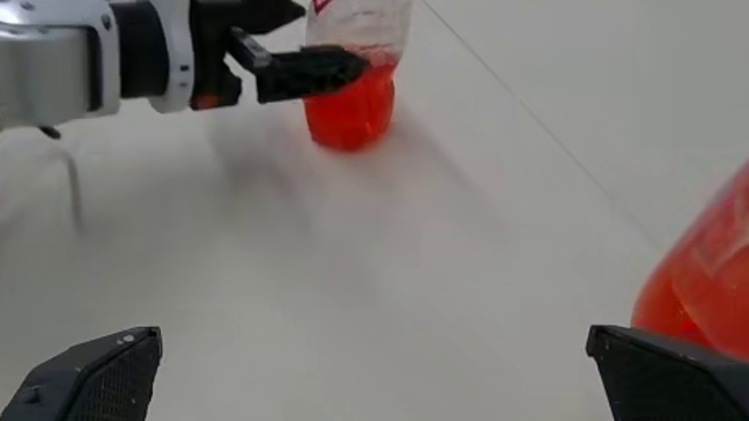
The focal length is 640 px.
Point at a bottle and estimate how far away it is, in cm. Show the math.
Pixel: (359, 12)
Opposite edges: (309, 14), (408, 29)
Size in the image = sqrt((408 - 309)^2 + (29 - 14)^2) = 100 px
True size ≈ 6.3 cm
Distance from the camera = focal length * true size / size in the image = 640 * 6.3 / 100 = 40.3 cm
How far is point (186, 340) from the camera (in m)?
0.323
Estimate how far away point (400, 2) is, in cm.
38.4
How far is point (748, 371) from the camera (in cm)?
7.6
